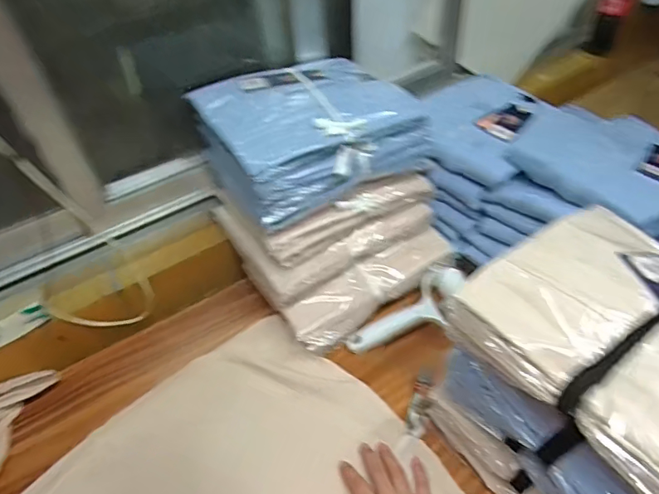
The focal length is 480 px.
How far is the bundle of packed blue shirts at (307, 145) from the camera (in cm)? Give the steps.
Edges: (209, 168), (417, 98)
Real size ~ 30.1 cm
Size in pixels = sqrt((417 - 209)**2 + (168 - 98)**2) = 219 px
Distance from the camera = focal length * real size / size in pixels = 480 * 30.1 / 219 = 66.0 cm
